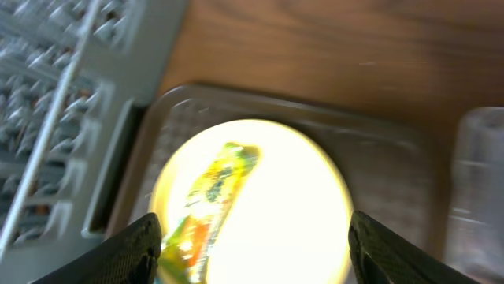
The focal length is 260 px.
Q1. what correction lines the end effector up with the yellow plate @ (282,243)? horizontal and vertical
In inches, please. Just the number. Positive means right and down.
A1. +1.1, +4.3

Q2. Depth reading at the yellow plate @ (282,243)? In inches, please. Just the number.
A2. 9.1

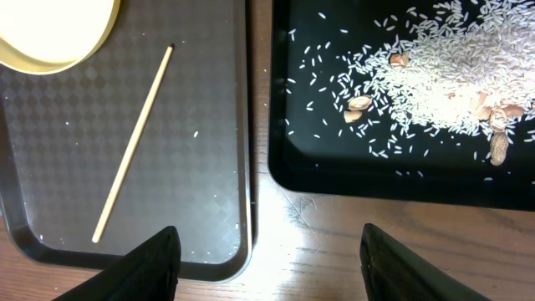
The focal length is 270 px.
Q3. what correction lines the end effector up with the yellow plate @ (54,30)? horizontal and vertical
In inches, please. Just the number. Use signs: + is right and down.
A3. -8.4, -2.7

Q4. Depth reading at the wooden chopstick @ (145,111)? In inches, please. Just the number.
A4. 10.9

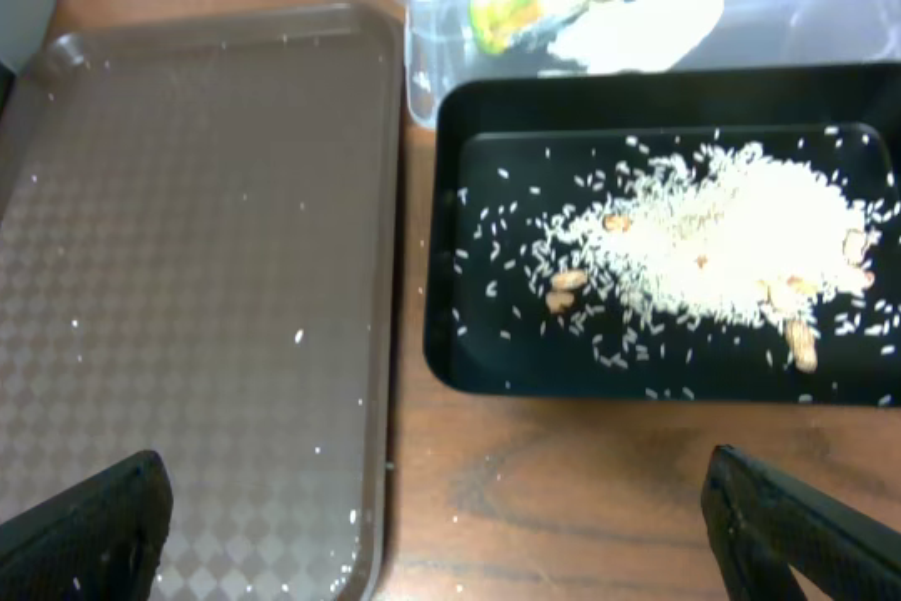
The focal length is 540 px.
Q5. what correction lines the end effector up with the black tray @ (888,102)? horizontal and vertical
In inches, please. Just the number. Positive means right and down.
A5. +10.0, -1.8

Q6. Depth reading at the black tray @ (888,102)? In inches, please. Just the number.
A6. 11.7

